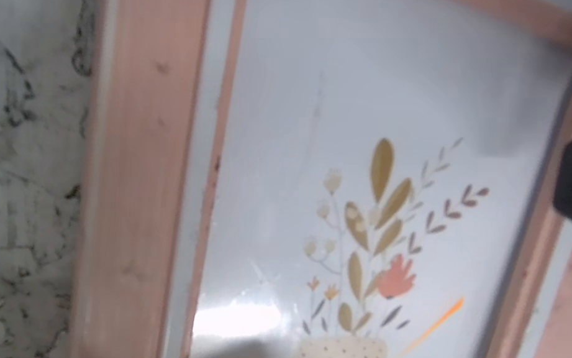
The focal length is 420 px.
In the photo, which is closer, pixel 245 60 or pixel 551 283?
pixel 245 60

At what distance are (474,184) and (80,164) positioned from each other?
102mm

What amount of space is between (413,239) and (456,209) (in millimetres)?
14

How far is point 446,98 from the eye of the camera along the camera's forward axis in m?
0.12

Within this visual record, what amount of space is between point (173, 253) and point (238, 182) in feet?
0.07

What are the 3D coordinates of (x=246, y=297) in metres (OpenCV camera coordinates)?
(-0.010, 0.027, 0.101)

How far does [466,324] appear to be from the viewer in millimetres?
138

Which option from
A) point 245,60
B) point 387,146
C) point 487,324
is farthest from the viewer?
point 487,324

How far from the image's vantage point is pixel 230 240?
9.7cm

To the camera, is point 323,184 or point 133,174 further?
point 323,184

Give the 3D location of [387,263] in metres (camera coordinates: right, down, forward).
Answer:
(0.026, 0.022, 0.120)

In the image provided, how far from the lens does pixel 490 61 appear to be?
122 mm

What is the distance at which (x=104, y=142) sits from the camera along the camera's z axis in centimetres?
7.6

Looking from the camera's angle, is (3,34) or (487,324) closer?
(3,34)

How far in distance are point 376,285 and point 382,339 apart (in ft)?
0.05

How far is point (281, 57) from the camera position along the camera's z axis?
9.6 centimetres

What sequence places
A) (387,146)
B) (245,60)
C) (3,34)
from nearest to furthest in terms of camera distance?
(3,34), (245,60), (387,146)

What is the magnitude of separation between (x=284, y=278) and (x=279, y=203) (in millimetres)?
18

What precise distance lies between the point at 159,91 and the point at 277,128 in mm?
29

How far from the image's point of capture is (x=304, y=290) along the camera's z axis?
0.11 m

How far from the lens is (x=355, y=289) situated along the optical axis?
11.6 centimetres

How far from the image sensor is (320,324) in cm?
11.2

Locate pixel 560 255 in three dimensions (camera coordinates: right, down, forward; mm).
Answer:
(77, 23, 141)
